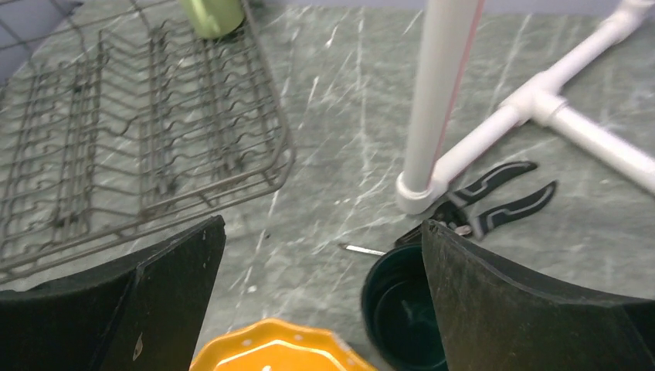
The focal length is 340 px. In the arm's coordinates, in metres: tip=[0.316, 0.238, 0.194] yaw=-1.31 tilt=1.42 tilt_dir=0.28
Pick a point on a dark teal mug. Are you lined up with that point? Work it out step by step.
Dark teal mug: at (401, 326)
Where the gripper would land if it went straight down: (357, 309)
Gap right in the picture ≈ 0.037 m
Gap up in the picture ≈ -0.016 m
Picture right, in the arm's axes = (cos(yaw), sin(yaw)) = (cos(-1.31), sin(-1.31)) = (0.258, -0.966)
Picture up, in the arm's axes = (-sin(yaw), cos(yaw)) = (0.966, 0.258)
Move = gap right · picture right + gap up · picture up = 0.037 · (0.258, -0.966) + (-0.016) · (0.966, 0.258) = (-0.006, -0.040) m
New position = tip + move = (0.316, 0.238) + (-0.006, -0.040) = (0.310, 0.198) m
Length of the move = √((-0.006)² + (-0.040)²) = 0.040 m
Lined up (within 0.02 m)? 0.040 ≥ 0.02, so no
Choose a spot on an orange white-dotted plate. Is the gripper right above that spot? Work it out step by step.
Orange white-dotted plate: at (276, 345)
Where the gripper would land if it went straight down: (357, 309)
Gap right in the picture ≈ -0.064 m
Gap up in the picture ≈ -0.034 m
Picture right, in the arm's axes = (cos(yaw), sin(yaw)) = (cos(-1.31), sin(-1.31)) = (0.258, -0.966)
Picture up, in the arm's axes = (-sin(yaw), cos(yaw)) = (0.966, 0.258)
Move = gap right · picture right + gap up · picture up = -0.064 · (0.258, -0.966) + (-0.034) · (0.966, 0.258) = (-0.049, 0.053) m
New position = tip + move = (0.316, 0.238) + (-0.049, 0.053) = (0.267, 0.291) m
Length of the move = √((-0.049)² + 0.053²) = 0.072 m
Lined up (within 0.02 m)? 0.072 ≥ 0.02, so no
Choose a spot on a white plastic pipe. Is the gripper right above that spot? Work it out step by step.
White plastic pipe: at (605, 146)
Where the gripper would land if it went straight down: (357, 309)
Gap right in the picture ≈ 0.254 m
Gap up in the picture ≈ 0.142 m
Picture right, in the arm's axes = (cos(yaw), sin(yaw)) = (cos(-1.31), sin(-1.31)) = (0.258, -0.966)
Picture up, in the arm's axes = (-sin(yaw), cos(yaw)) = (0.966, 0.258)
Move = gap right · picture right + gap up · picture up = 0.254 · (0.258, -0.966) + 0.142 · (0.966, 0.258) = (0.203, -0.209) m
New position = tip + move = (0.316, 0.238) + (0.203, -0.209) = (0.519, 0.029) m
Length of the move = √(0.203² + (-0.209)²) = 0.291 m
Lined up (within 0.02 m)? 0.291 ≥ 0.02, so no
